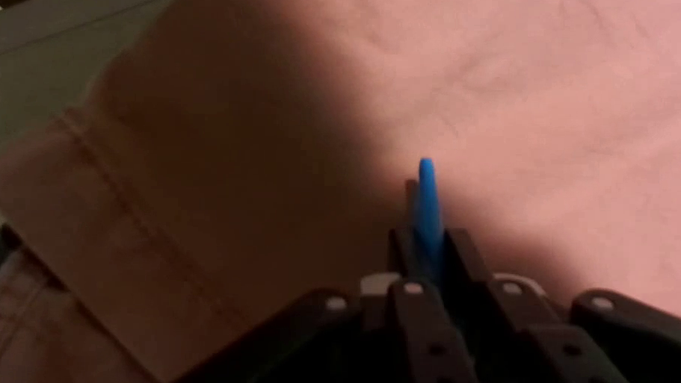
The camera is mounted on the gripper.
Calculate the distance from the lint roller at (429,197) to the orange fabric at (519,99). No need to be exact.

6 centimetres.

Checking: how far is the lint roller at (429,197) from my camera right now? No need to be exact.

16 centimetres.

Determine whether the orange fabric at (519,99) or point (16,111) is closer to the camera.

The orange fabric at (519,99).

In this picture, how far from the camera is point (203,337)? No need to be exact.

18 centimetres.

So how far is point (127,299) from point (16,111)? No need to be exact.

11 centimetres.

